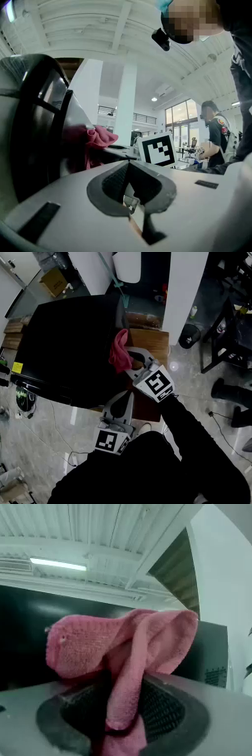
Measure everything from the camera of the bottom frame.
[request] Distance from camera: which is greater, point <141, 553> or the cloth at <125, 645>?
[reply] point <141, 553>
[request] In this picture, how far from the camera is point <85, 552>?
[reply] ~6.0 ft
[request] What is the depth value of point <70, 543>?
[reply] ~6.2 ft
